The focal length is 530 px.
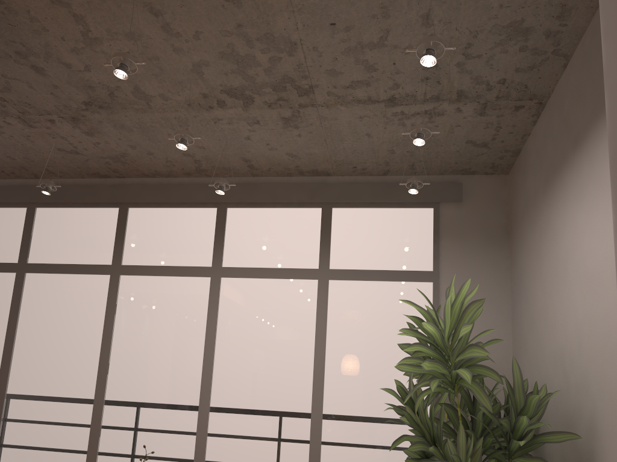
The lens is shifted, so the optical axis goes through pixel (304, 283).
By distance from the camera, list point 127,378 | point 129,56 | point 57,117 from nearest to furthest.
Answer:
point 129,56 < point 57,117 < point 127,378

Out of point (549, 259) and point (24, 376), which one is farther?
point (24, 376)

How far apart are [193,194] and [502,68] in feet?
9.90

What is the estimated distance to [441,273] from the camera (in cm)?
469

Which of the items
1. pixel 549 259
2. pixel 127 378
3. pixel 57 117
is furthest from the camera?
pixel 127 378

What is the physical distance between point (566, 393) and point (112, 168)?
433cm

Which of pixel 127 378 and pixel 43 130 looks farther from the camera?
pixel 127 378

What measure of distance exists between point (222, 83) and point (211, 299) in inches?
80.9

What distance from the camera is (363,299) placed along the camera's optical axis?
475 cm

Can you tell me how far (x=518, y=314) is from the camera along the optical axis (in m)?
4.28

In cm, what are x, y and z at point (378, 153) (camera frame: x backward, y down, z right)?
(-449, -110, 63)

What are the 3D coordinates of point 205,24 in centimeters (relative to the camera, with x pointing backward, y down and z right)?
(-301, -146, -56)

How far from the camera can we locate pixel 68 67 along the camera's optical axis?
3.50 metres

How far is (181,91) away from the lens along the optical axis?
146 inches

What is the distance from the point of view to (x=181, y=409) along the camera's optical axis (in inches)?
189

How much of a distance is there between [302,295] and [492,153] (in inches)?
79.5

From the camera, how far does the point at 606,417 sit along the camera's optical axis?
98.3 inches

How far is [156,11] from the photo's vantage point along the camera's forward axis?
293 cm

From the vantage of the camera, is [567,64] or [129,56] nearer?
[129,56]

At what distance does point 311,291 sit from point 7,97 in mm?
2833

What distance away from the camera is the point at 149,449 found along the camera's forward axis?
4768 mm

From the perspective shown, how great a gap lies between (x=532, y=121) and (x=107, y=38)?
115 inches

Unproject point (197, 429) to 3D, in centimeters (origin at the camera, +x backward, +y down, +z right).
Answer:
(-473, 131, -96)
